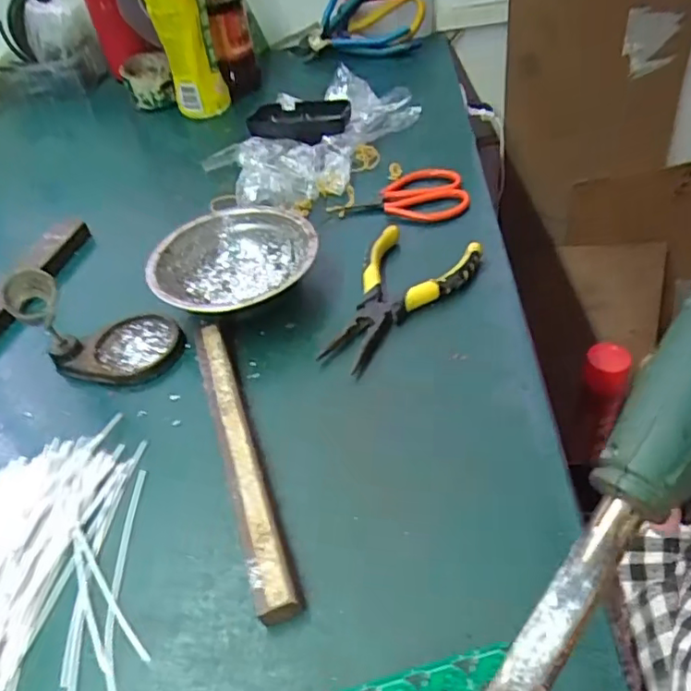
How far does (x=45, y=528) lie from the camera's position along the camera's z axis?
1.101 feet

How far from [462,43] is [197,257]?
15.44 inches

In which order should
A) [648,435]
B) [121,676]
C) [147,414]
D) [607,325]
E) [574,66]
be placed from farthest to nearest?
[607,325] > [574,66] > [147,414] > [121,676] > [648,435]

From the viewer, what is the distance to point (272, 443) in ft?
1.194

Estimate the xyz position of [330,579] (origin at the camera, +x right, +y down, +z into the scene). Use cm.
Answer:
(-0.8, 12.0, 30.2)

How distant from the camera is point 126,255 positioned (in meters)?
1.033

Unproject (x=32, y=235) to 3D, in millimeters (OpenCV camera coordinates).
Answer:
(-526, -186, 991)

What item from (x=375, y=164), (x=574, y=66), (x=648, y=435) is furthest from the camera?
(x=574, y=66)

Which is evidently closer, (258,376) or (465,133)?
(258,376)

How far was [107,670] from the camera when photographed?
281 millimetres

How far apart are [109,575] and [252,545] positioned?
0.080m

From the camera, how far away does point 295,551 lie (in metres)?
0.312

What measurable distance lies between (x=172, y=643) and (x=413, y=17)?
0.607 meters

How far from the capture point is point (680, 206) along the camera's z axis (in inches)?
33.33

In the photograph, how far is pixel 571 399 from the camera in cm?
90.2

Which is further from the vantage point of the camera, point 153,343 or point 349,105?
point 349,105

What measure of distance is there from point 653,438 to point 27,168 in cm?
93.5

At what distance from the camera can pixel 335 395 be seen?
15.16 inches

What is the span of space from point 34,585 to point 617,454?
0.296 metres

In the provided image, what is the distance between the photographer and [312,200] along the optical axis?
20.49 inches

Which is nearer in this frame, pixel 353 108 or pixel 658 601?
pixel 658 601

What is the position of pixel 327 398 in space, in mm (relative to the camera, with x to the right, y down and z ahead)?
(-12, 35, 384)

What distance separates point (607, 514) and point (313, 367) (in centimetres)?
23.3
